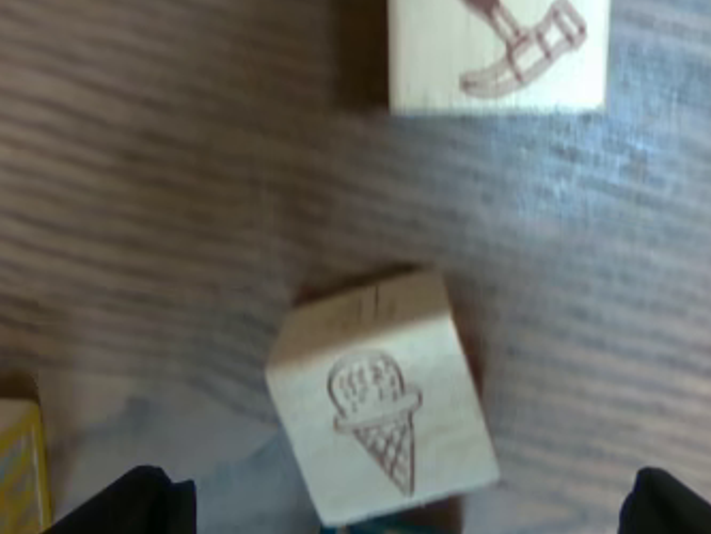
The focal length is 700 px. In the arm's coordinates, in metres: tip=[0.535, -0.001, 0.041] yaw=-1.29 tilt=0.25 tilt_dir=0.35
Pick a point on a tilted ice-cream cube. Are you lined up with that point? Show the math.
Tilted ice-cream cube: pixel (376, 411)
Going straight down, the gripper lands at: (377, 463)
Offset right in the image ~ -0.001 m
Offset up in the image ~ 0.009 m
Image right, in the arm's axes = (cos(yaw), sin(yaw)) = (cos(-1.29), sin(-1.29)) = (0.277, -0.961)
Image up, in the arm's axes = (-sin(yaw), cos(yaw)) = (0.961, 0.277)
Move = offset right * image right + offset up * image up = -0.001 * (0.277, -0.961) + 0.009 * (0.961, 0.277) = (0.008, 0.003) m
New position = tip + move = (0.535, -0.001) + (0.008, 0.003) = (0.543, 0.002) m
Distance to move = sqrt(0.008**2 + 0.003**2) = 0.009 m
Lined up (within 0.02 m)? 0.009 < 0.02, so yes
